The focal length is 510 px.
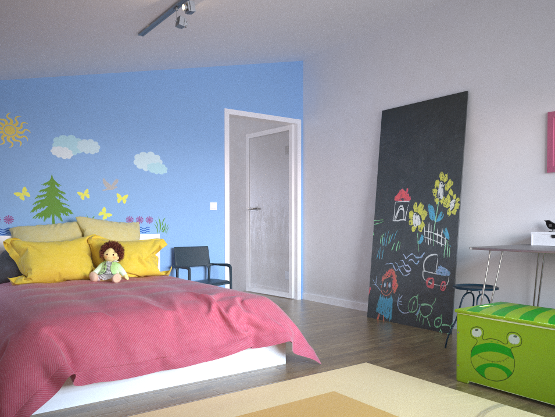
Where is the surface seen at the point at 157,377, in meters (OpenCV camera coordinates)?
(-0.66, 0.93, 2.79)

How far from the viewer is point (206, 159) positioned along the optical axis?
540 centimetres

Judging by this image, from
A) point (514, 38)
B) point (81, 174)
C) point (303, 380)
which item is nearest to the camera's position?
point (303, 380)

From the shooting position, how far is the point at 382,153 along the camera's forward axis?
501 centimetres

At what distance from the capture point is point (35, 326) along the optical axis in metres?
2.52

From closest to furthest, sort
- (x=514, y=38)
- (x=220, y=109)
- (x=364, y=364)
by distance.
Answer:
(x=364, y=364) < (x=514, y=38) < (x=220, y=109)

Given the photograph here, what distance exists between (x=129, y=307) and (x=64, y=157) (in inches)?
88.3

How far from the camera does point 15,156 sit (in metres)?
4.36

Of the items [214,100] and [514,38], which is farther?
[214,100]

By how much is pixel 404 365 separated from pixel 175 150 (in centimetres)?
312

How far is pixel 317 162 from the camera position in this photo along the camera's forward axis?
19.4 ft

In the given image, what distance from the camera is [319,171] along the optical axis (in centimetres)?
590

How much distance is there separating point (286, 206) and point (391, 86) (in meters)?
1.93

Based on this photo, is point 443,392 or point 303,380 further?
point 303,380

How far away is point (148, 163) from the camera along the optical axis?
16.5ft

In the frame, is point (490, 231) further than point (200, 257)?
No

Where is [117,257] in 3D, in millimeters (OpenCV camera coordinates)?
(-1245, 380, 4000)

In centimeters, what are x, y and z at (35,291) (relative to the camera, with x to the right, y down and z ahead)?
(-158, 54, 337)

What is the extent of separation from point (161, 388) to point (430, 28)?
3787mm

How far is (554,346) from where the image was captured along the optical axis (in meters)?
2.48

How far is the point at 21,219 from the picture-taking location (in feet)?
14.3

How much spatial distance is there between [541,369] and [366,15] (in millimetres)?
3188

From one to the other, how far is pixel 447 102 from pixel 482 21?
68cm
